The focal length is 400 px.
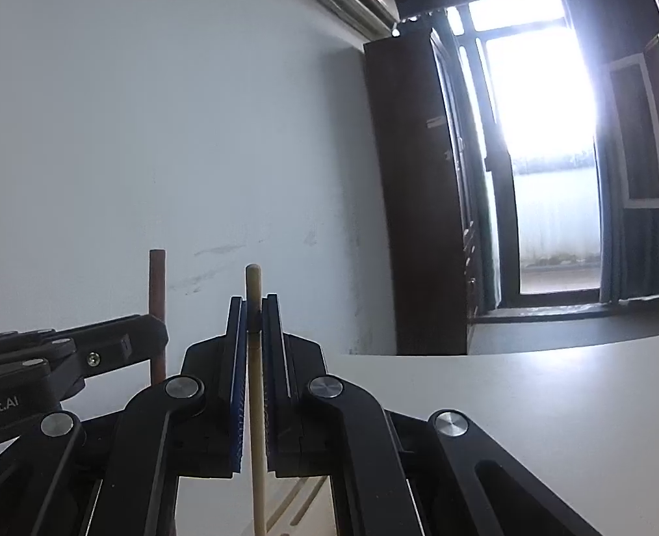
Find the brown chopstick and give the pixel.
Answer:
(158,285)

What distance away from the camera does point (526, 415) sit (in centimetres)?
53.7

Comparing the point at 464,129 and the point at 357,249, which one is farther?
the point at 464,129

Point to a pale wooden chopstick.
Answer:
[257, 415]

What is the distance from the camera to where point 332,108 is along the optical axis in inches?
67.35

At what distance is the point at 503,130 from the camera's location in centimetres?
277.2

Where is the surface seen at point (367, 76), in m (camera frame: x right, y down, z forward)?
(0.246, -1.070, 2.085)

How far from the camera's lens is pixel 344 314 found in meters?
1.72

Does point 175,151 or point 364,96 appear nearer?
point 175,151

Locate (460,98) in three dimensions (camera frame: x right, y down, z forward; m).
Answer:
(0.989, -1.174, 2.601)

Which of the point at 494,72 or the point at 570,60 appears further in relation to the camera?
the point at 494,72

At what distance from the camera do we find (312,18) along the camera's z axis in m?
1.61

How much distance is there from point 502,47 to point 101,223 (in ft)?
10.11

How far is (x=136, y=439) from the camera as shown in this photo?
2.50 inches

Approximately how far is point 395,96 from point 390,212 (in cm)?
64.4

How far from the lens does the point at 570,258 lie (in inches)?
108.30

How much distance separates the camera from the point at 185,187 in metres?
0.94

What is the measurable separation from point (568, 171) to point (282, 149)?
7.817 ft

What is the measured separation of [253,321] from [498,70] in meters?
3.27
